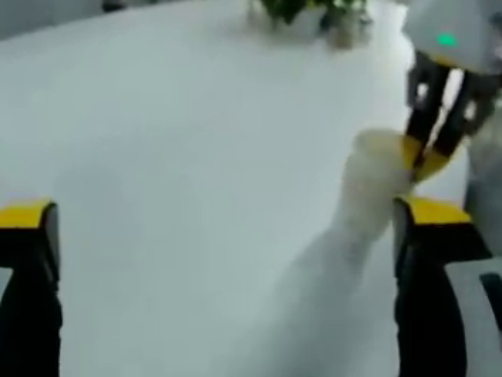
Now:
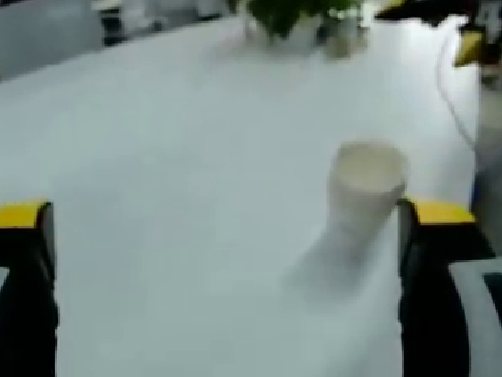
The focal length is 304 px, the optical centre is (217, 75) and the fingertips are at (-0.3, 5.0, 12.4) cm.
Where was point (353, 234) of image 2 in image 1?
[358, 229]
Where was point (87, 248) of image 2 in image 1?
[86, 233]
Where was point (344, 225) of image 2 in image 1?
[351, 220]
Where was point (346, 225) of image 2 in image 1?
[354, 219]
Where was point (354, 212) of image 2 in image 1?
[362, 207]
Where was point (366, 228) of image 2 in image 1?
[372, 225]
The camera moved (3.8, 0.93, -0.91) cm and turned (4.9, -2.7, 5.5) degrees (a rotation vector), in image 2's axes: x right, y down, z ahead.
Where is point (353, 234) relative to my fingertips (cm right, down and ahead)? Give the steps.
Same point in image 1: (358, 229)
Lens distortion: too large to triangulate
Estimated depth ≈ 22.2 cm
Right of the camera ≈ 11.9 cm
Down from the camera ≈ 13.9 cm
From the fingertips = (right, down, depth) − fingertips = (11.9, 13.9, 22.2) − (-0.3, 5.0, 12.4) = (12.2, 8.9, 9.8) cm
Between the fingers? no
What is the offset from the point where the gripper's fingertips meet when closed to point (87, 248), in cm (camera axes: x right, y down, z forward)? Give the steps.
Same point in image 1: (86, 233)
Lens distortion: too large to triangulate
Estimated depth ≈ 28.3 cm
Right of the camera ≈ -14.9 cm
Down from the camera ≈ 19.7 cm
From the fingertips = (right, down, depth) − fingertips = (-14.9, 19.7, 28.3) − (-0.3, 5.0, 12.4) = (-14.6, 14.7, 15.9) cm
Between the fingers? no
